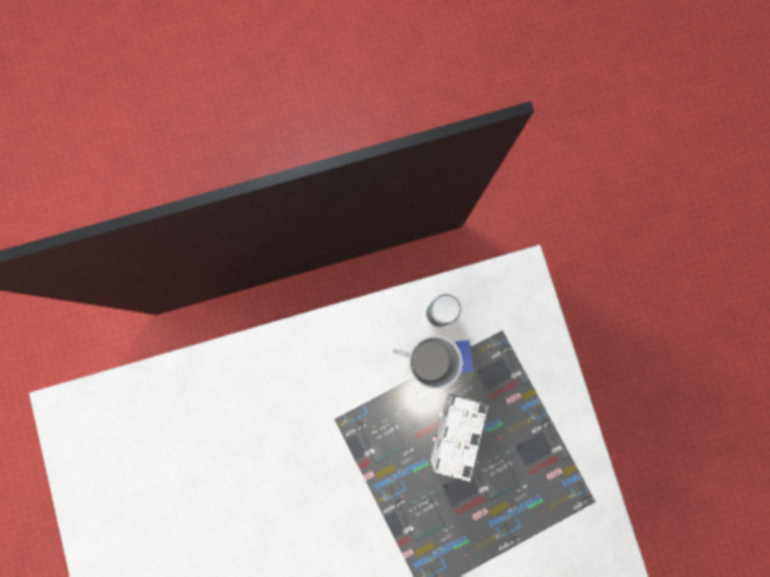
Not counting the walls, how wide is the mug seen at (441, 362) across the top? 8.7 centimeters.
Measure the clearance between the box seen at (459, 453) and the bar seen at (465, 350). 4.4 centimeters.
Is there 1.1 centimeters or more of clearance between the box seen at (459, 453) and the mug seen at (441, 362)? Yes.
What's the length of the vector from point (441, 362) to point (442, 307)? 16.3 centimeters.
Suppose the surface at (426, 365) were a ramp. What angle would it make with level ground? 0°.
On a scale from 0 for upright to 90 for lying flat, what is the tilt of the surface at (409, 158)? 0°.
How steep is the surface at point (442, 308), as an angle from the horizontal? 1°.
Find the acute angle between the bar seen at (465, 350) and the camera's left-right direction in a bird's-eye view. 85°.
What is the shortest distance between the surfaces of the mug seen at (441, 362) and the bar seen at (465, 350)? 1.1 centimeters.
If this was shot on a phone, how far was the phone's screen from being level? 6°.
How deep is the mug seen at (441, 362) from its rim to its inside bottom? 11.1 centimeters.
